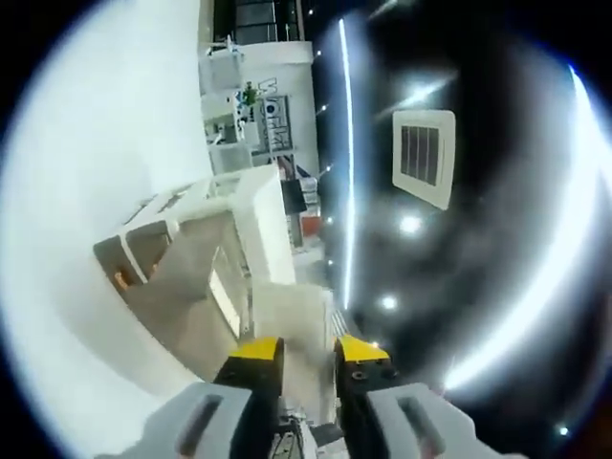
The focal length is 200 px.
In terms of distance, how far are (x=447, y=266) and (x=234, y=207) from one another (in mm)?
2488

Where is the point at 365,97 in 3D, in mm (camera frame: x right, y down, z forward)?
(882, -2296, 2497)

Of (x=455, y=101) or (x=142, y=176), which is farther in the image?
(x=455, y=101)

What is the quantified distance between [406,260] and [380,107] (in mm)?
2283

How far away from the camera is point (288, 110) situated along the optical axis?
4.099 meters

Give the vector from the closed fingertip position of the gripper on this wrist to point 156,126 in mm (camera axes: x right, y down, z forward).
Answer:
(-343, -311, 174)

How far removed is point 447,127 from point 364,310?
3.887 meters

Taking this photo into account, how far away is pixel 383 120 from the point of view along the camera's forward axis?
235.9cm

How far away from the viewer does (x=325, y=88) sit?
3.589 meters

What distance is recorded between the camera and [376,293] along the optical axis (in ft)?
12.052

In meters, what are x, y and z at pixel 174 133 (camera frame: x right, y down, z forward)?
(-0.371, -0.299, 0.402)

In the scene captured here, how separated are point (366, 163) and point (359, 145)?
0.366 metres

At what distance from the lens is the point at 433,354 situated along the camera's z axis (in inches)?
87.37

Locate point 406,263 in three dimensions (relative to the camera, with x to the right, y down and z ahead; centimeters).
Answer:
(142.0, 30.6, 271.4)

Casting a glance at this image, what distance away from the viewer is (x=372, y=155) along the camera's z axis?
2895mm

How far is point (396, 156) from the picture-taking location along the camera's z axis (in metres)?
2.048

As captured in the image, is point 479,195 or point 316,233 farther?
point 316,233

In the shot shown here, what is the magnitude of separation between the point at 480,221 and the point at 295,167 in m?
4.262

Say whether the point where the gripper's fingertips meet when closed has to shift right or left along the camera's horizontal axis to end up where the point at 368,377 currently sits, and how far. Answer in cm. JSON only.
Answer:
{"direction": "right", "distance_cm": 2.6}

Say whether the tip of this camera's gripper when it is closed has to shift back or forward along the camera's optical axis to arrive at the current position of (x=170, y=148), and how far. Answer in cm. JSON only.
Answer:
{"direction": "forward", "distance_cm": 26.1}

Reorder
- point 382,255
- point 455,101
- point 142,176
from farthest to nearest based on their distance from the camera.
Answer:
point 382,255
point 455,101
point 142,176

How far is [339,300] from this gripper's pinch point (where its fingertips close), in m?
5.199

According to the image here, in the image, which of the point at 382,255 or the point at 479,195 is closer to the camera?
the point at 479,195

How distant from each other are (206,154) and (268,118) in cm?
423.9

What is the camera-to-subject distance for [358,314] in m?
4.551

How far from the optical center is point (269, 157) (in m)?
4.465

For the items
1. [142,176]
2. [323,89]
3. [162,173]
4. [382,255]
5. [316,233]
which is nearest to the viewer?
[142,176]
